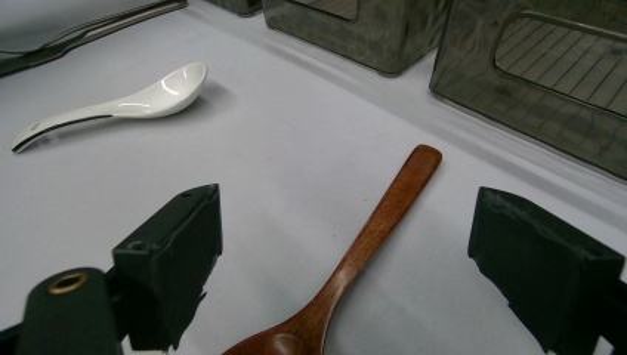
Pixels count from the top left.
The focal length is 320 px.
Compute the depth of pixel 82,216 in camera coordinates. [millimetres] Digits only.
170
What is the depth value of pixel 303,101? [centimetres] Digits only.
22.2
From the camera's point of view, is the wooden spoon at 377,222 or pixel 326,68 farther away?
pixel 326,68
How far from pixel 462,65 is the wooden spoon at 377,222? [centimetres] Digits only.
10.9
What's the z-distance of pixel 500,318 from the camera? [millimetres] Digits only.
121
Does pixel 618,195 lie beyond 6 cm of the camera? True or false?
true
